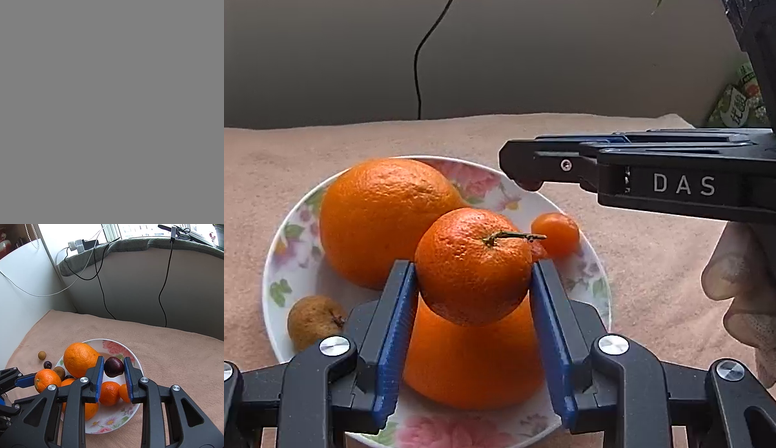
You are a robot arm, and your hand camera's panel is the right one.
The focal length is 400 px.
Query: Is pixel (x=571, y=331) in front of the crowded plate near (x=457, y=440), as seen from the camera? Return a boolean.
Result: True
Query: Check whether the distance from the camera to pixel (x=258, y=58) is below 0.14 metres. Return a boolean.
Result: False
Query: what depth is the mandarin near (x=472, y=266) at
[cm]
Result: 10.9 centimetres
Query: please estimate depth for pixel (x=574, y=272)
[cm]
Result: 22.7 centimetres
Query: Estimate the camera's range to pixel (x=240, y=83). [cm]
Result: 33.7 centimetres
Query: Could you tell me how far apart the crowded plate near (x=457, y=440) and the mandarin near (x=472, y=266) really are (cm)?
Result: 8.8 centimetres
